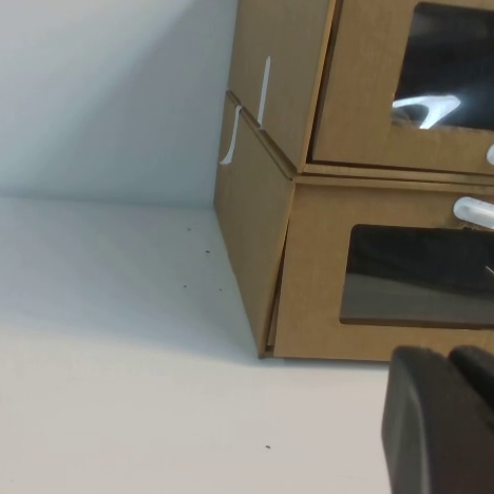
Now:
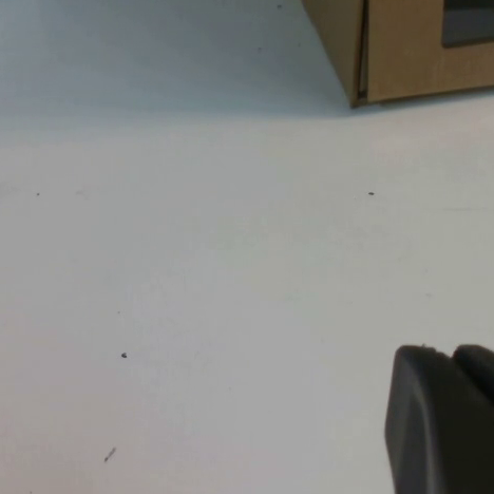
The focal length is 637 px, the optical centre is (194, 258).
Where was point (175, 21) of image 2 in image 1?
[113, 247]
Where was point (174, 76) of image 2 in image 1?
[104, 298]
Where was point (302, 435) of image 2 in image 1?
out of view
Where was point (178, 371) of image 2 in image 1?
out of view
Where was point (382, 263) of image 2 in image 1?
out of view
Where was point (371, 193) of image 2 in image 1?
[267, 445]
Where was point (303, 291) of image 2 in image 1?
out of view
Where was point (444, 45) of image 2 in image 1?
[341, 321]
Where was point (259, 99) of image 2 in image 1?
[177, 334]
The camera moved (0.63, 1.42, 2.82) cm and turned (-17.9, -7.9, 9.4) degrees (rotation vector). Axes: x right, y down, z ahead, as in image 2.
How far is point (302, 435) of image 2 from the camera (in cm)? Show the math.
Match in image 1: out of view, so can't triangulate
Depth by eye ≈ 26.5 cm
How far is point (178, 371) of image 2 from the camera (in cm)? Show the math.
Match in image 1: out of view, so can't triangulate
Depth by eye ≈ 29.5 cm
